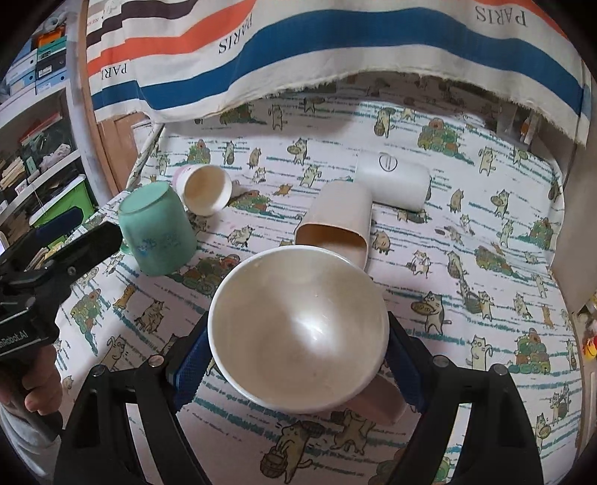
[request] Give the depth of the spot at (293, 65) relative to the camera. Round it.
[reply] The camera is 23 cm from the spot at (293, 65).
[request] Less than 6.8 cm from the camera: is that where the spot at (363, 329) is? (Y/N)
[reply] N
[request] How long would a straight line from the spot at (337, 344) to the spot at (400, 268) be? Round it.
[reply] About 16 cm.
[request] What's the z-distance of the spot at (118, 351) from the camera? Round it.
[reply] 17 cm, roughly.
